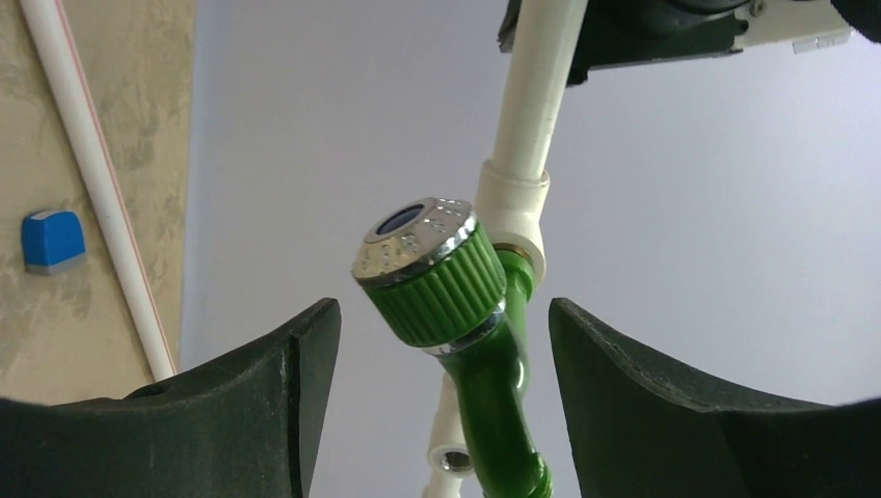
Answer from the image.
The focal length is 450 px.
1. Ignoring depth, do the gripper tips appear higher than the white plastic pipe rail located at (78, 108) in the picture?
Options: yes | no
no
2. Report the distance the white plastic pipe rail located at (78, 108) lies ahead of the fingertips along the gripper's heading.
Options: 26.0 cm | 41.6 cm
26.0 cm
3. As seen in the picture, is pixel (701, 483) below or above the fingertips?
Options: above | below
below
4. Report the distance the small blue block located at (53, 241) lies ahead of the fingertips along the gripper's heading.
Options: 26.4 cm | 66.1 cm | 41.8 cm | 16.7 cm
16.7 cm
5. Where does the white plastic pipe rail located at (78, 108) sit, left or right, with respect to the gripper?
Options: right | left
left
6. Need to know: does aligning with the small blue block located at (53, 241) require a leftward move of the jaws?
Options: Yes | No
Yes
